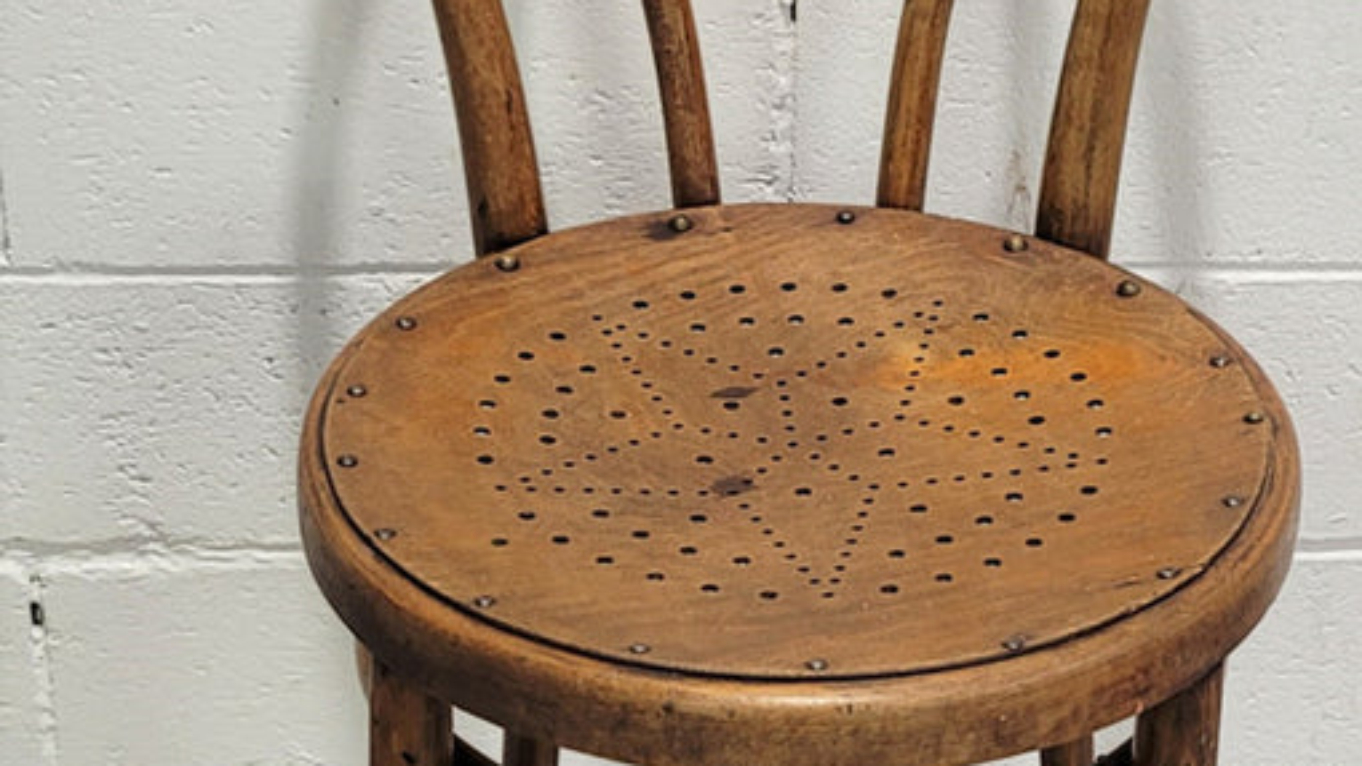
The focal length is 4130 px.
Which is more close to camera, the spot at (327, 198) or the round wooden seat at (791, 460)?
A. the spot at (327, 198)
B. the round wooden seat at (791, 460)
B
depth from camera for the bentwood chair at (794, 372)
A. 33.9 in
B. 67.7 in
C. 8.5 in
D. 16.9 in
B
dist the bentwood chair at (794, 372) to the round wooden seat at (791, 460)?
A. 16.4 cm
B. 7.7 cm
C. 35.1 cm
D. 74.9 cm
B
